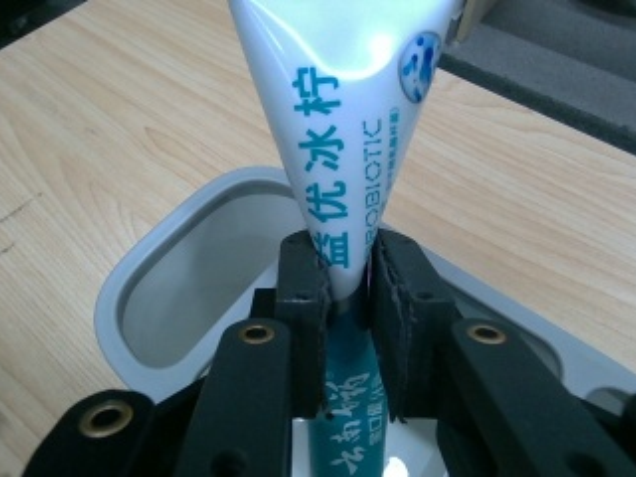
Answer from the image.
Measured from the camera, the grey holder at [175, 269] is 13.8 centimetres away.
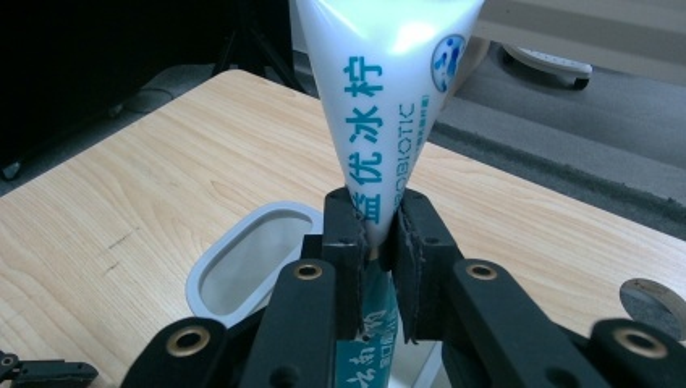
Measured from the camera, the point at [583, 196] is 112.4 centimetres away.
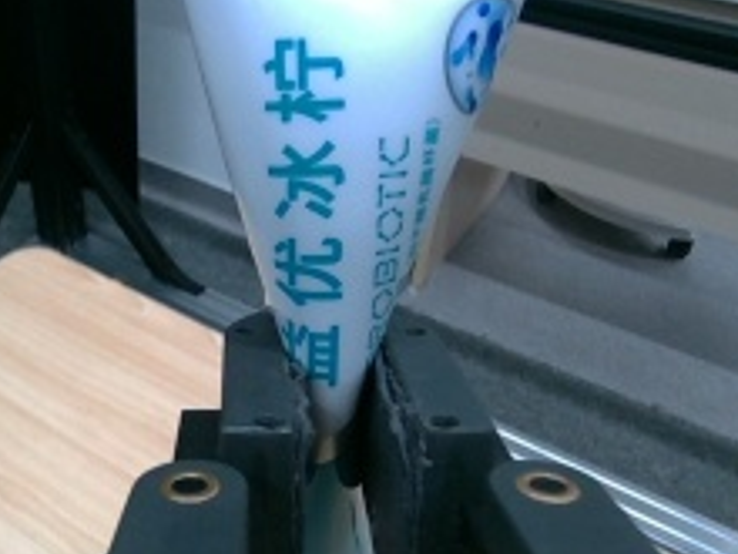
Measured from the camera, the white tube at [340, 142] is 7.0 centimetres away.
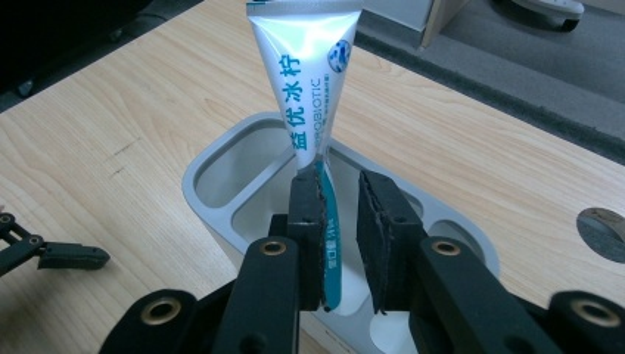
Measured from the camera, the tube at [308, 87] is 10.7 centimetres away.
